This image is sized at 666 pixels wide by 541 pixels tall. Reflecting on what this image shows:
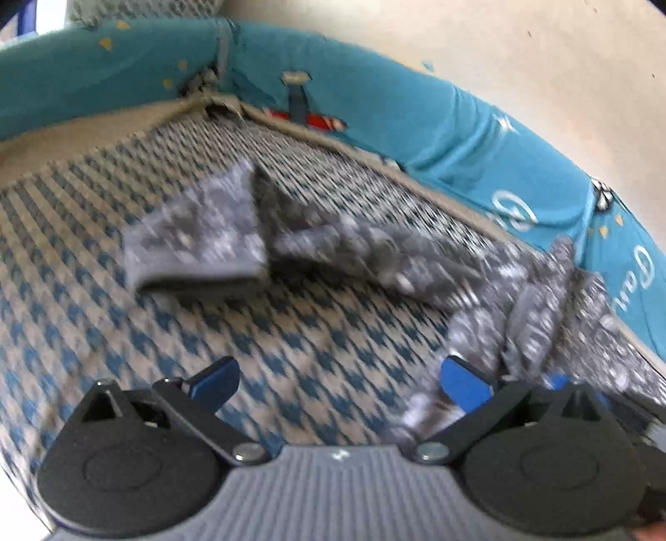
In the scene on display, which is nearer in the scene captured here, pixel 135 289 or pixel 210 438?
pixel 210 438

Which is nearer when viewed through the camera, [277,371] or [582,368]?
[277,371]

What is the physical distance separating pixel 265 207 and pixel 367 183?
17.9cm

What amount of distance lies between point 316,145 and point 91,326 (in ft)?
1.237

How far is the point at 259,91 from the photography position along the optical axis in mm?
441

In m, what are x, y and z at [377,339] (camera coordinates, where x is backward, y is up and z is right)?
(-0.222, -0.039, 0.027)

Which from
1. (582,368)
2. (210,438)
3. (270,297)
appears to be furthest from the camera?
(582,368)

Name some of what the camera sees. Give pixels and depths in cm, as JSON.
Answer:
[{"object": "houndstooth mattress", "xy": [316, 333], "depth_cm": 20.3}]

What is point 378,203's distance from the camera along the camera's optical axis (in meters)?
0.355

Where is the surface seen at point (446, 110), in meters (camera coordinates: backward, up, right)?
(-0.387, 0.260, 0.157)

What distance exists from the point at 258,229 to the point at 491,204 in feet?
1.211

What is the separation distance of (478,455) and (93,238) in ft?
0.849

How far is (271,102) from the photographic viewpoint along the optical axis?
44.4cm

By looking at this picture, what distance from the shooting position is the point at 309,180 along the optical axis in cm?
34.0

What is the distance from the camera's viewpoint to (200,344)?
16.7 centimetres

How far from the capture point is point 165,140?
0.304 meters

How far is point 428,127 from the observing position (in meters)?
0.403

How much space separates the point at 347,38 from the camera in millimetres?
435
